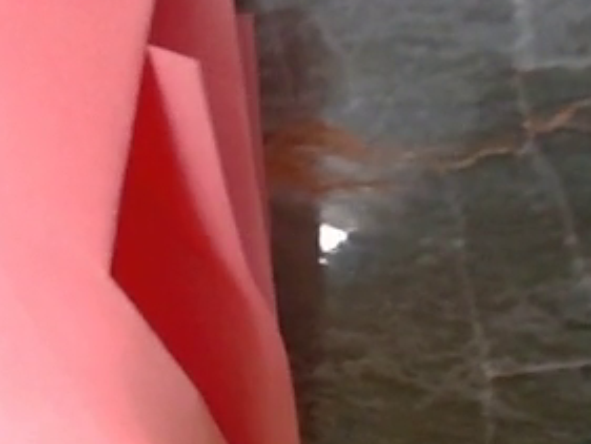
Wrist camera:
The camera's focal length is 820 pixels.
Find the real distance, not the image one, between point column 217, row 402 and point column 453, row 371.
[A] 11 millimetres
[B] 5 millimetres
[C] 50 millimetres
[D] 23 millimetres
[D] 23 millimetres
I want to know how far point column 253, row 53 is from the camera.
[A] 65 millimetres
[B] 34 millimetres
[A] 65 millimetres
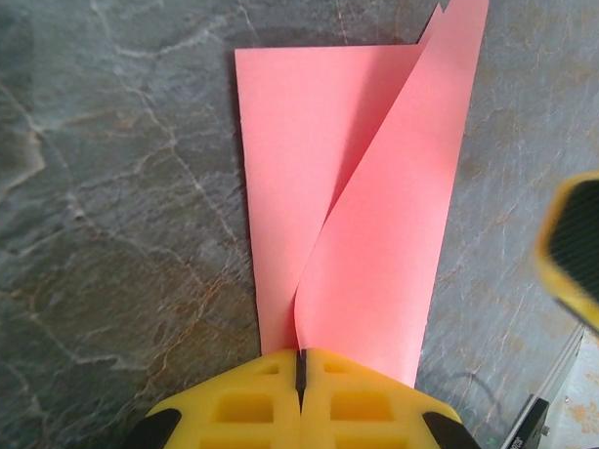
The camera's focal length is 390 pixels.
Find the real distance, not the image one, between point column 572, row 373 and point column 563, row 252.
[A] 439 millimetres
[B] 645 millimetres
[B] 645 millimetres
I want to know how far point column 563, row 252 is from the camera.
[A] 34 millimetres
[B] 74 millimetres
[B] 74 millimetres
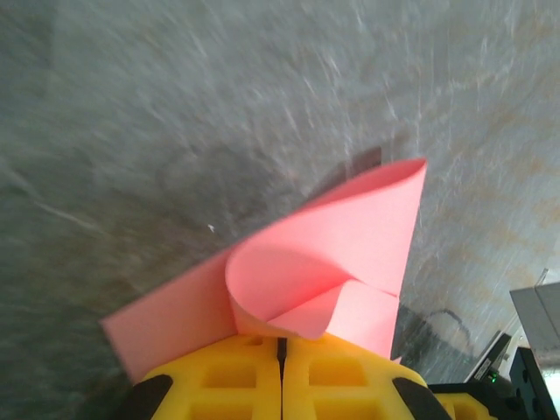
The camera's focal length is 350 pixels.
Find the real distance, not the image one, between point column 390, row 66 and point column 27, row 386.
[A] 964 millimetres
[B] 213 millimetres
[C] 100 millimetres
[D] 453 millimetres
[C] 100 millimetres
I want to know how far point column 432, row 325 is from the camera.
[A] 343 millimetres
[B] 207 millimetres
[B] 207 millimetres
